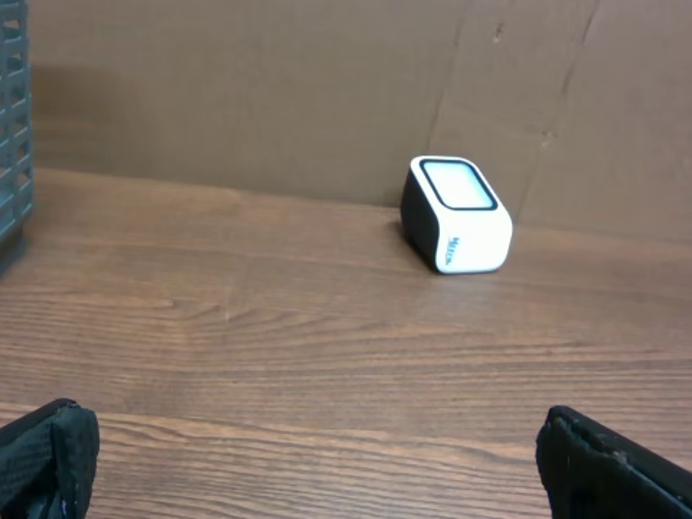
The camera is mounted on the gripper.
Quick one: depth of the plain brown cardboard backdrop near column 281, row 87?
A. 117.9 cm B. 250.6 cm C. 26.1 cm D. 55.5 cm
D.
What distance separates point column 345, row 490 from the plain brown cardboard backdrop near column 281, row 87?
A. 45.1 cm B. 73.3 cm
A.
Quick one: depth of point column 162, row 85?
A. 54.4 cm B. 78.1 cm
A.
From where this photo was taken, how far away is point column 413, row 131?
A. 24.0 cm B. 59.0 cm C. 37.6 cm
B.
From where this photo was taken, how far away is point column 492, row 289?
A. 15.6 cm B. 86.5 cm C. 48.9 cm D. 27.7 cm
C.
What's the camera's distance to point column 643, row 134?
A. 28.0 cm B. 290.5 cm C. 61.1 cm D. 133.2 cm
C.
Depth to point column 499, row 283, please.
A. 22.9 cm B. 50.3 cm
B.
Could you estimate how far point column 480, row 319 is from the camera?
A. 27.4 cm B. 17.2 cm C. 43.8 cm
C.
